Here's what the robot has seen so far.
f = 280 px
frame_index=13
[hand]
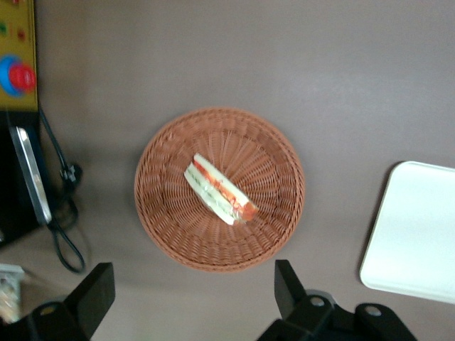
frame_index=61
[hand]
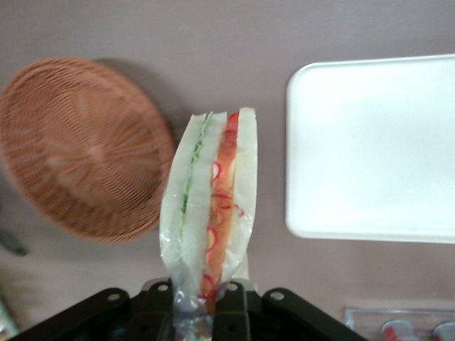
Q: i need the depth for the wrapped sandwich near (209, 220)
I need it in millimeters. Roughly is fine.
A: 120 millimetres
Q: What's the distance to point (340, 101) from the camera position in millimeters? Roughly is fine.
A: 369 millimetres
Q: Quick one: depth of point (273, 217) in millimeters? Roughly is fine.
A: 461 millimetres
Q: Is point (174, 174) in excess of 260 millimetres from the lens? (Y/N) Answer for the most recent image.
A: N
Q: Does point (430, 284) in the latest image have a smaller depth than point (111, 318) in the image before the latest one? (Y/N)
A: Y
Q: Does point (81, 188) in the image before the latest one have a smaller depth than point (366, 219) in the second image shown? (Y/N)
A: N
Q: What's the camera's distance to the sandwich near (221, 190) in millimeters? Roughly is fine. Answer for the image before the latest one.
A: 428 millimetres
